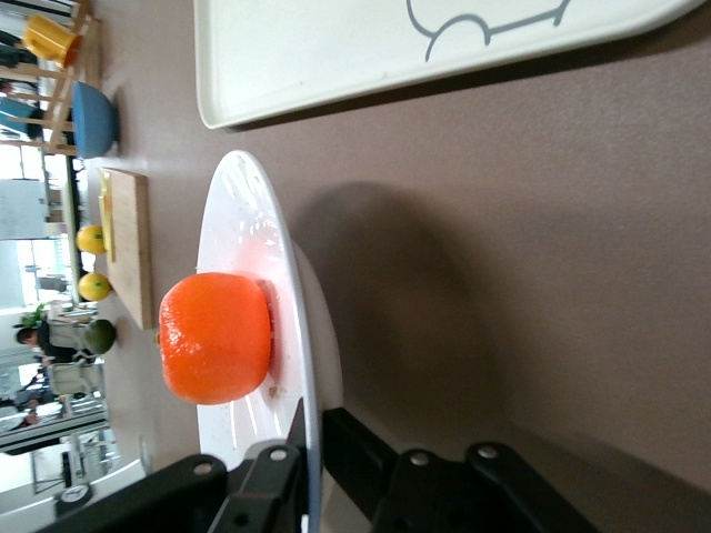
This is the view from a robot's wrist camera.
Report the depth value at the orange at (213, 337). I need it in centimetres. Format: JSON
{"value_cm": 20.1}
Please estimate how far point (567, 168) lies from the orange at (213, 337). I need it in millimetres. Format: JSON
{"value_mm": 163}
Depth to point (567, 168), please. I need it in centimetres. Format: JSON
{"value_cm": 14.1}
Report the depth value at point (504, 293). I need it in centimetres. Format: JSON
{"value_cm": 16.3}
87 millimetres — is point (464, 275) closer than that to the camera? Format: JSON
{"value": false}
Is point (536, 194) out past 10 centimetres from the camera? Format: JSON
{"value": true}
